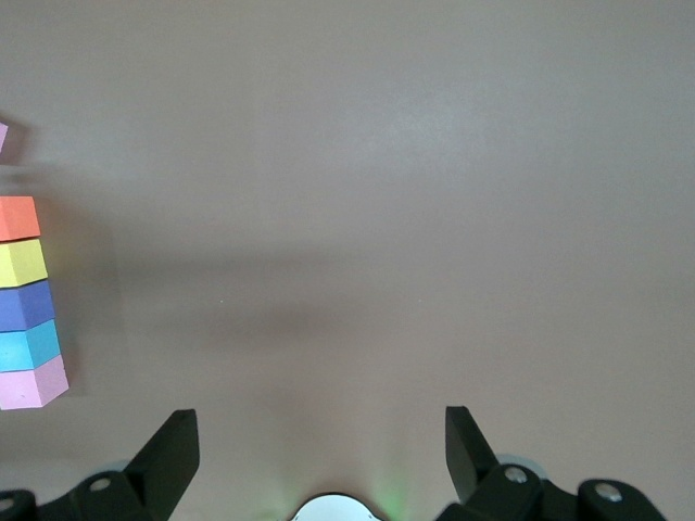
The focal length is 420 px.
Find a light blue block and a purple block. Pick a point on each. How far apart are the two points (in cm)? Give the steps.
Light blue block: at (27, 350), depth ≈ 60.4 cm
Purple block: at (25, 304), depth ≈ 60.3 cm
Offset across the image ≈ 6.6 cm
Depth offset = 60.4 - 60.3 = 0.1 cm
Total distance = √(offset across the image² + depth offset²) = √(6.6² + 0.1²) = 6.6 cm
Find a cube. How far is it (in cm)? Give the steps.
Pixel: (25, 390)
Opposite edges: (27, 370), (38, 406)
Size in pixels = √((38 - 27)² + (406 - 370)²) = 38 px
Actual size ≈ 5.8 cm
Distance from the camera = focal length × actual size / size in pixels = 420 × 5.8 / 38 = 64.1 cm
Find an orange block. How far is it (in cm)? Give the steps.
Pixel: (17, 211)
Opposite edges: (20, 197), (20, 238)
Size in pixels = 238 - 197 = 41 px
Actual size ≈ 6.0 cm
Distance from the camera = focal length × actual size / size in pixels = 420 × 6.0 / 41 = 61.5 cm
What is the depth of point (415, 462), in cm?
70.2
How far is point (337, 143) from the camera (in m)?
0.607
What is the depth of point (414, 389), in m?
0.677
